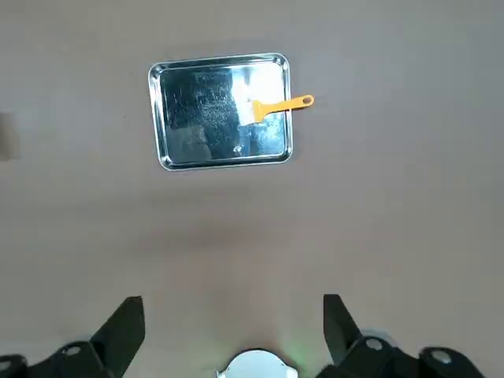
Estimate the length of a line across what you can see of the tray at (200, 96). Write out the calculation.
True span ≈ 20.7 cm
Edge pixels: (217, 57), (225, 166)
Apparent span = √((225 − 217)² + (166 − 57)²) = 109 px
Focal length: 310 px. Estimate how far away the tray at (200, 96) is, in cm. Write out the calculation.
Distance = focal length × true span / apparent span = 310 × 20.7 / 109 = 58.9 cm
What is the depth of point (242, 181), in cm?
62.6
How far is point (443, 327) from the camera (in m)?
0.683
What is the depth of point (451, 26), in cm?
56.1
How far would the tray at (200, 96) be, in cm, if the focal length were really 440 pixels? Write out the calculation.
Distance = focal length × true span / apparent span = 440 × 20.7 / 109 = 83.6 cm
